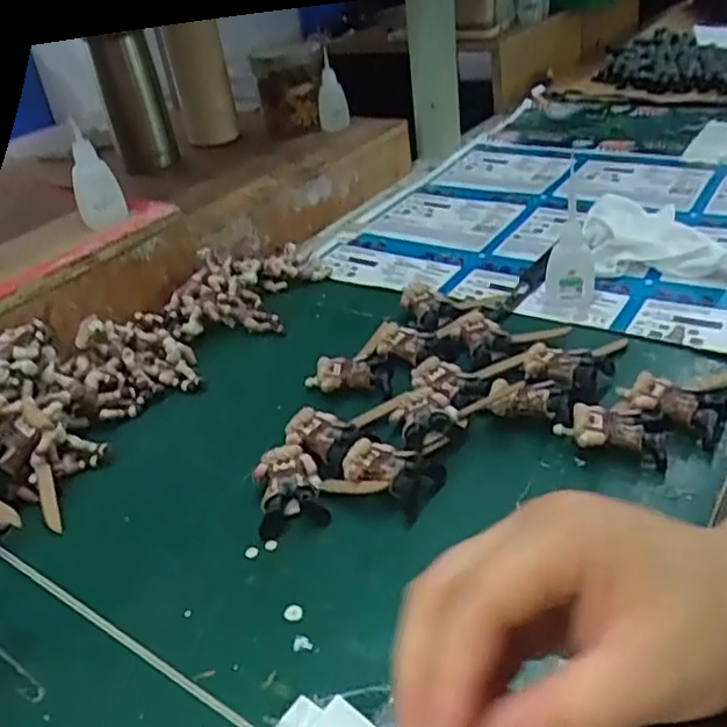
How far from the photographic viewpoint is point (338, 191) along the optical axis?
75.4 cm

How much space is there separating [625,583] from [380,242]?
0.524 meters

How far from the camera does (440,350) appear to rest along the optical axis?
1.646ft

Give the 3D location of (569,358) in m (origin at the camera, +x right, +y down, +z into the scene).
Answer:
(0.132, -0.003, 0.449)

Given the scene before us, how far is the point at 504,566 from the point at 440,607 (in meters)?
0.022

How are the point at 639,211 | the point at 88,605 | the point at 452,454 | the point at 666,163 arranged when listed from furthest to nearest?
the point at 666,163 > the point at 639,211 > the point at 452,454 > the point at 88,605

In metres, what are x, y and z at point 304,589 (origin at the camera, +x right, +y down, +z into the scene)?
(-0.030, 0.114, 0.353)

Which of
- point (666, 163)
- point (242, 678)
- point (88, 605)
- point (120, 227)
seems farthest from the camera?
point (666, 163)

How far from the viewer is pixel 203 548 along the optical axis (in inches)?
15.09

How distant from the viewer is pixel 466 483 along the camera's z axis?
0.395 m

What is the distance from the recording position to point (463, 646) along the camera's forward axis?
188 mm

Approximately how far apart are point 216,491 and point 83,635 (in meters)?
0.108

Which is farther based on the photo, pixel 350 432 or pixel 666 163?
pixel 666 163

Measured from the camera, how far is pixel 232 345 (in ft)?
1.835

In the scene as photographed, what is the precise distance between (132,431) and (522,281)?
1.060ft

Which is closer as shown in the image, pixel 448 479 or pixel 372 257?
pixel 448 479

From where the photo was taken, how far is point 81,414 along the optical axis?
482 mm

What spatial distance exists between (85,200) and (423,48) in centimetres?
45.2

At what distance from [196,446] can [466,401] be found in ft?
0.599

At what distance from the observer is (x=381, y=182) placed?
31.76 inches

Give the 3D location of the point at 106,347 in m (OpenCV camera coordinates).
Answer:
(-0.188, -0.011, 0.513)

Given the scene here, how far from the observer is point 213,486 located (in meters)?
0.429

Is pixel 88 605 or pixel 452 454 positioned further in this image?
pixel 452 454
